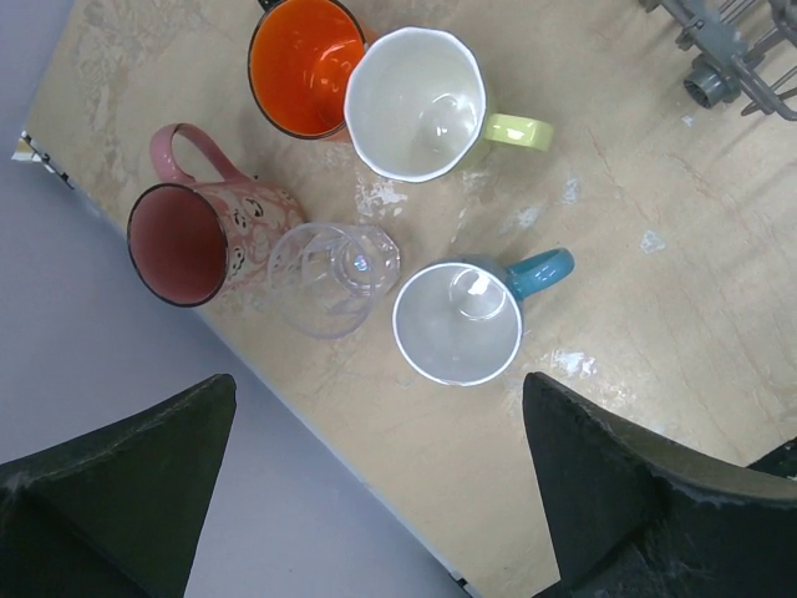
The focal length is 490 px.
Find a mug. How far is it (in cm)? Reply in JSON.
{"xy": [201, 237], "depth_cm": 38.7}
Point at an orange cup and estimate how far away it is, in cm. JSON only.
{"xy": [308, 44], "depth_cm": 34.3}
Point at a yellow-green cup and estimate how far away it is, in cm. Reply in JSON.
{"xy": [421, 121], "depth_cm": 37.7}
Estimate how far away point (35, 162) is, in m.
0.530
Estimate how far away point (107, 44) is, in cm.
45.1
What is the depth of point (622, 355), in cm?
38.0
